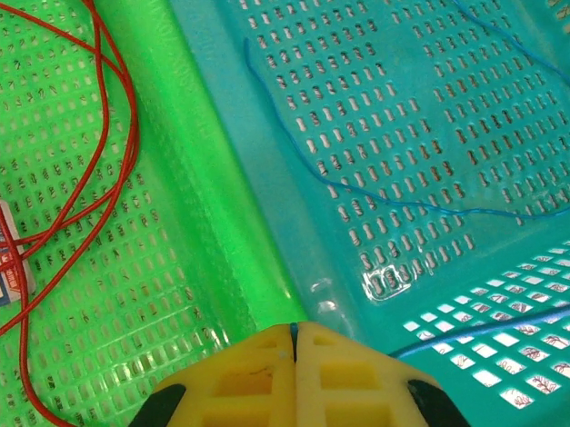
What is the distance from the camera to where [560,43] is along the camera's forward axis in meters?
0.227

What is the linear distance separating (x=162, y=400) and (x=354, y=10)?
0.248 meters

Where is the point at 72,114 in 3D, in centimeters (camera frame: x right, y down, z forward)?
(-12.4, -5.8, 20.6)

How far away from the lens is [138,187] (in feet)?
0.657

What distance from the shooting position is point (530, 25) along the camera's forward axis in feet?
0.771

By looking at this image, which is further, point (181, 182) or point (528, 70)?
point (528, 70)

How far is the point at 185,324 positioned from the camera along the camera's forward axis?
19.0 cm

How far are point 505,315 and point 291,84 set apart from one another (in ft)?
0.560

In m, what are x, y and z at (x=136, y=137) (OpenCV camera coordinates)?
(-0.085, -0.043, 0.203)

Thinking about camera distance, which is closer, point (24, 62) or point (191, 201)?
point (191, 201)

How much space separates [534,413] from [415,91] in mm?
183

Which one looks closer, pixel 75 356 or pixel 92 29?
pixel 75 356

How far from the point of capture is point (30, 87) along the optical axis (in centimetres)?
20.7

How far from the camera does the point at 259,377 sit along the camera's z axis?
0.236 ft

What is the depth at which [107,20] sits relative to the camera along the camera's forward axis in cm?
20.5

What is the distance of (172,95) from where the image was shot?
11.4 cm

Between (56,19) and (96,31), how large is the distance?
0.030m

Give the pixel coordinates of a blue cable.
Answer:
[395,203]

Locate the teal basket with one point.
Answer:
(377, 104)
